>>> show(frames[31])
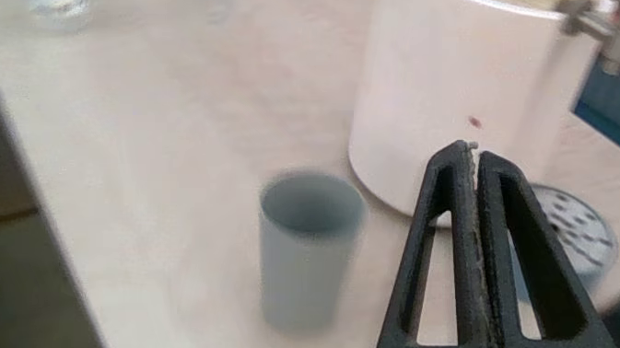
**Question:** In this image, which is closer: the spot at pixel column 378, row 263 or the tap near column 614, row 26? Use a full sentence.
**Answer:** Of the spot at pixel column 378, row 263 and the tap near column 614, row 26, the one in front from the camera's view is the tap near column 614, row 26.

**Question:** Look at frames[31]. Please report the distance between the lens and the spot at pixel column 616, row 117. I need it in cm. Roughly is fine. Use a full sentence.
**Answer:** The camera's distance to the spot at pixel column 616, row 117 comes out to 146 centimeters.

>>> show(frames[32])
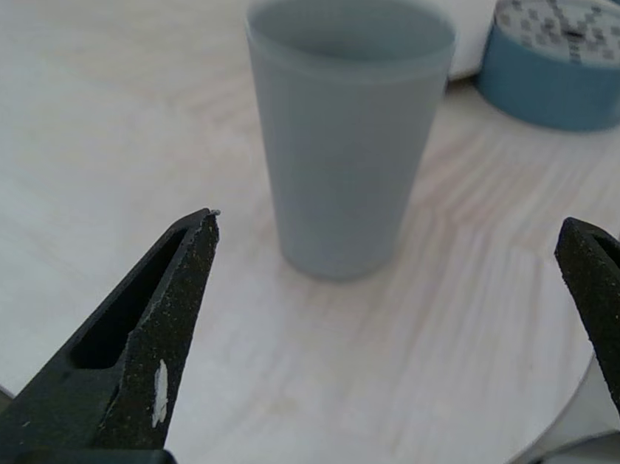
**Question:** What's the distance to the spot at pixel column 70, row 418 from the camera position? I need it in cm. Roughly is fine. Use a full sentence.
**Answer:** The spot at pixel column 70, row 418 sits 7 centimeters from the camera.

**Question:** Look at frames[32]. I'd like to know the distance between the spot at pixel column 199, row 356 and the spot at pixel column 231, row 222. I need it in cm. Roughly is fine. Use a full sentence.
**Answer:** The actual distance between the spot at pixel column 199, row 356 and the spot at pixel column 231, row 222 is close to 9 centimeters.

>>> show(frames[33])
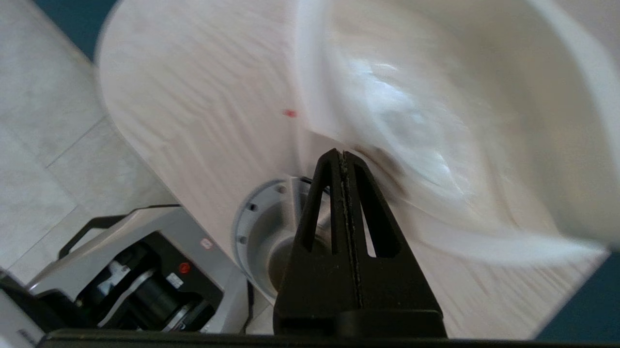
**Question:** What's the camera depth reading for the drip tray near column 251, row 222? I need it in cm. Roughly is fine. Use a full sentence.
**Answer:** The range from the camera to the drip tray near column 251, row 222 is 32 centimeters.

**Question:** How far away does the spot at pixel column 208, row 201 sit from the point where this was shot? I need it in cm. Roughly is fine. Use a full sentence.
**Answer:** The z-distance from the camera to the spot at pixel column 208, row 201 is 37 centimeters.

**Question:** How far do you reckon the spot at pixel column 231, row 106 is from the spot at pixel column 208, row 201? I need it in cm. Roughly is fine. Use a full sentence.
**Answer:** Measured in 3D, the distance from the spot at pixel column 231, row 106 to the spot at pixel column 208, row 201 is 12 centimeters.

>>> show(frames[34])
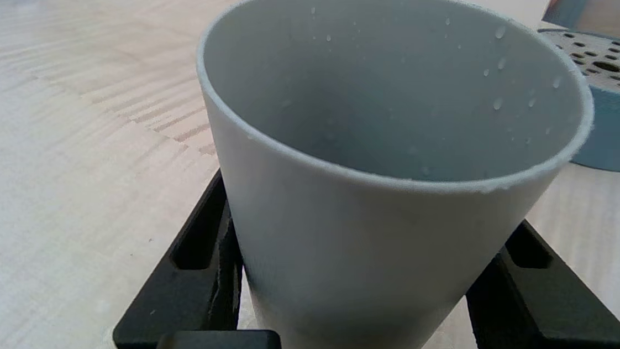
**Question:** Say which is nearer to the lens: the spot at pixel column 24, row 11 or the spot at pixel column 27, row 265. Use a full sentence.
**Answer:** Between the spot at pixel column 24, row 11 and the spot at pixel column 27, row 265, the one more in the foreground is the spot at pixel column 27, row 265.

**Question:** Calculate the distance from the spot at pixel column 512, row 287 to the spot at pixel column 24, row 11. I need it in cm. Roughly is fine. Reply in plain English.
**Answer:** Straight-line distance, the spot at pixel column 512, row 287 to the spot at pixel column 24, row 11: 60 centimeters.

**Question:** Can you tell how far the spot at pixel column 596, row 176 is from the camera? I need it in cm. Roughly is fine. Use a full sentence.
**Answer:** The spot at pixel column 596, row 176 has a depth from the camera of 25 centimeters.

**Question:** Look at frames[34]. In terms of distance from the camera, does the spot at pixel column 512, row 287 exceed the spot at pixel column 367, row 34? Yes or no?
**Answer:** No.

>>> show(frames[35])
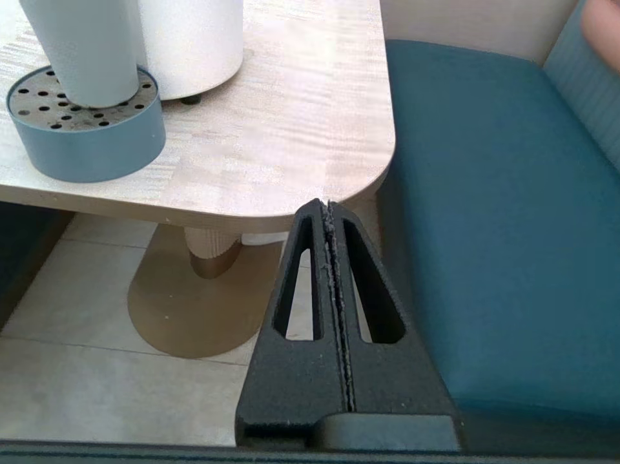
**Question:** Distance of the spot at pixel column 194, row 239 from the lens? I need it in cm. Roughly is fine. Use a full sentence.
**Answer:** The camera is separated from the spot at pixel column 194, row 239 by 107 centimeters.

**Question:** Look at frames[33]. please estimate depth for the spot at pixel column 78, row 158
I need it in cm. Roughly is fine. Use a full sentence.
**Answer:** The camera's distance to the spot at pixel column 78, row 158 comes out to 112 centimeters.

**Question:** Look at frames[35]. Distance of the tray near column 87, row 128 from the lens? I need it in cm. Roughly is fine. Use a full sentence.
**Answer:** The tray near column 87, row 128 has a depth from the camera of 31 centimeters.

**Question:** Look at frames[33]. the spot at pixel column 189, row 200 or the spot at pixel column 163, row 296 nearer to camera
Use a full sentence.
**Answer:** Checking the spot at pixel column 189, row 200 against the spot at pixel column 163, row 296, the one with less depth is the spot at pixel column 189, row 200.

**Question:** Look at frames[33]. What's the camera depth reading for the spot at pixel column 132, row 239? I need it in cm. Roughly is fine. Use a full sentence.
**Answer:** The spot at pixel column 132, row 239 appears at a camera distance of 87 centimeters.

